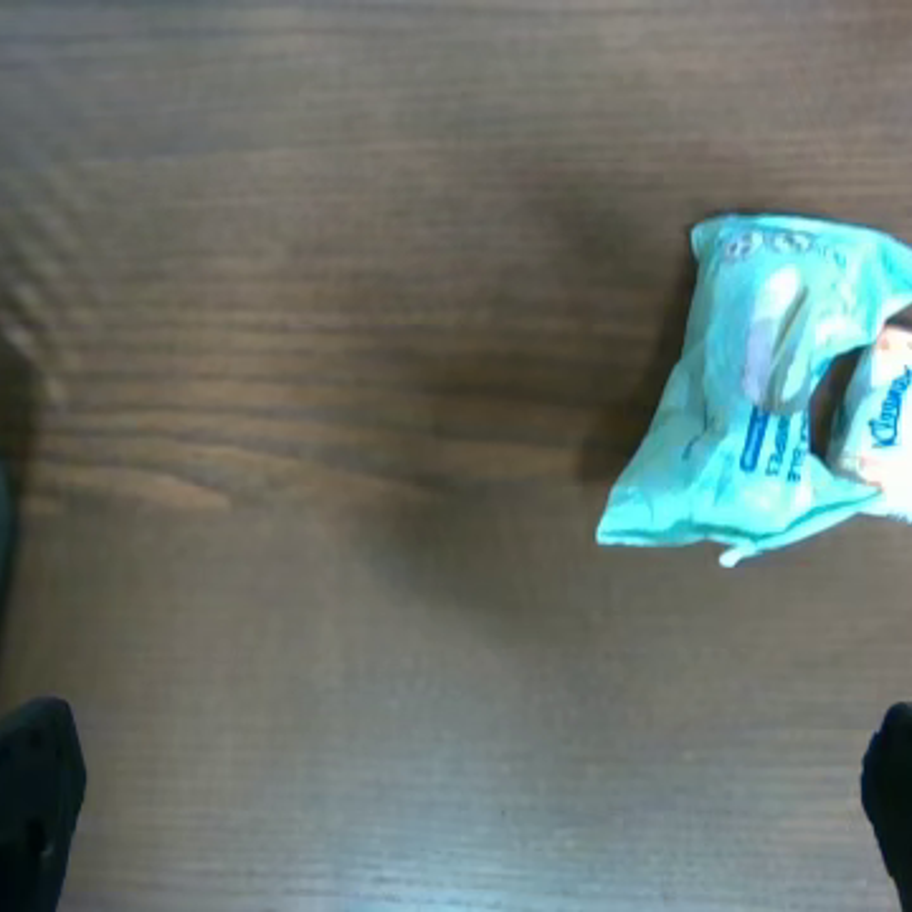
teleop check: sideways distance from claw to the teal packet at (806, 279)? 10.0 cm right
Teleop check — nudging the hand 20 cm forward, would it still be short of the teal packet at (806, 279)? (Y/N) N
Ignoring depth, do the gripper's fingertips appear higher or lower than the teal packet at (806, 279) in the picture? lower
